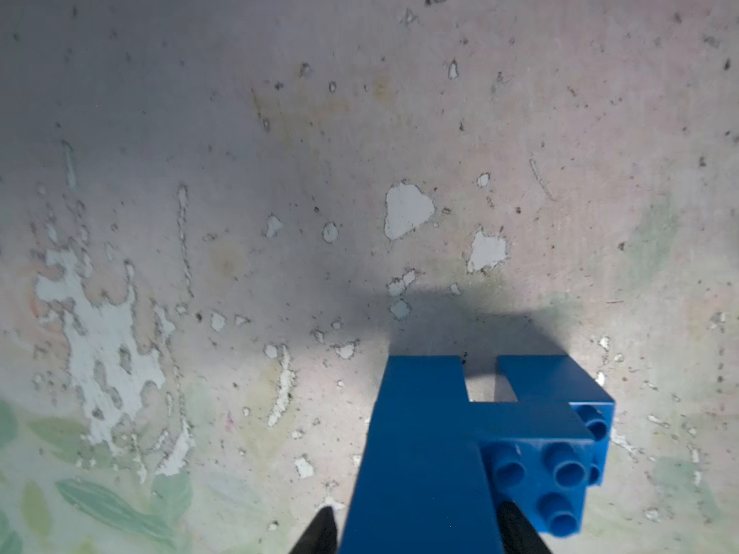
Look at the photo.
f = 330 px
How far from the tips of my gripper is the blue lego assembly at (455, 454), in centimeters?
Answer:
Looks like 2.2 cm.
